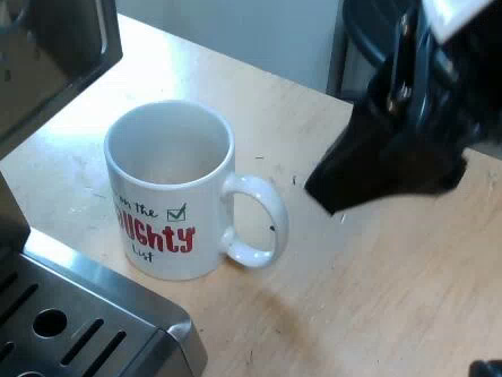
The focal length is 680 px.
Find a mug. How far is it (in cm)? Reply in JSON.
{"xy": [158, 211], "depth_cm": 41.6}
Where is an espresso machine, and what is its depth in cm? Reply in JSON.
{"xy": [29, 369], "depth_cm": 36.6}
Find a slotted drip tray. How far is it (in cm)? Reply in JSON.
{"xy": [25, 322], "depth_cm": 38.4}
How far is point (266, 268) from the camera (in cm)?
48.5
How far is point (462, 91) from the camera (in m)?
0.262
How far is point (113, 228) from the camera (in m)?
0.504
